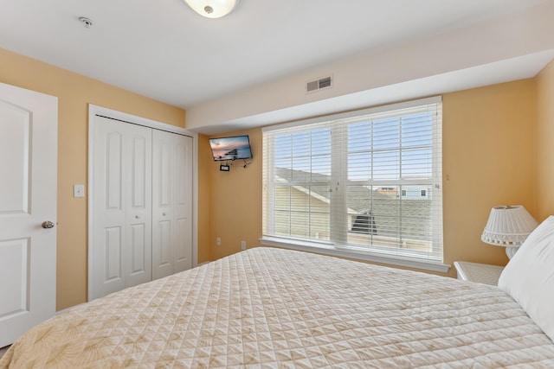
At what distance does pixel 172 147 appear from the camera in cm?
340

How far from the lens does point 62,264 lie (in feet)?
7.64

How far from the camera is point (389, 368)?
73 centimetres

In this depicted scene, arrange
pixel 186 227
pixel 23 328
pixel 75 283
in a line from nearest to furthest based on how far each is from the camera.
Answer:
1. pixel 23 328
2. pixel 75 283
3. pixel 186 227

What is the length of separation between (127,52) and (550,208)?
133 inches

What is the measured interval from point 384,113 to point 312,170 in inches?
39.8

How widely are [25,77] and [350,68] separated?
9.24ft

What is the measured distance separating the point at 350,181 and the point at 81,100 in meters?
2.91

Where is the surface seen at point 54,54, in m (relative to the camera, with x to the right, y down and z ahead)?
(-1.89, -1.11, 2.09)

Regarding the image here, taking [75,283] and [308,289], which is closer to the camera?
[308,289]

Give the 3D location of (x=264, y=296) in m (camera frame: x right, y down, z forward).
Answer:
(-0.06, 0.55, 1.20)

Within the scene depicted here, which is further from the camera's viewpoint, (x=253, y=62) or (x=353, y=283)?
(x=253, y=62)

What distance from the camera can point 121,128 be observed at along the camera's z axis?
283 cm

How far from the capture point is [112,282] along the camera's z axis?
273 cm

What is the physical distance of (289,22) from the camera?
171 cm

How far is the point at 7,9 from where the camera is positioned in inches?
62.0

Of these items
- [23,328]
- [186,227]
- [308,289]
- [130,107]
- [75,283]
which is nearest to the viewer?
[308,289]

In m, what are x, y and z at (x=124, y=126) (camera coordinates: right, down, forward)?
(-1.77, -0.67, 2.86)

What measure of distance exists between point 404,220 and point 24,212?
3353 millimetres

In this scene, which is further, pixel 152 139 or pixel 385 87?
pixel 152 139

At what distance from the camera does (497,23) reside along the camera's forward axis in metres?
1.63

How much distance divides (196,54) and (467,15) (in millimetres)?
2003

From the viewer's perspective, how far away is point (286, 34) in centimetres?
183
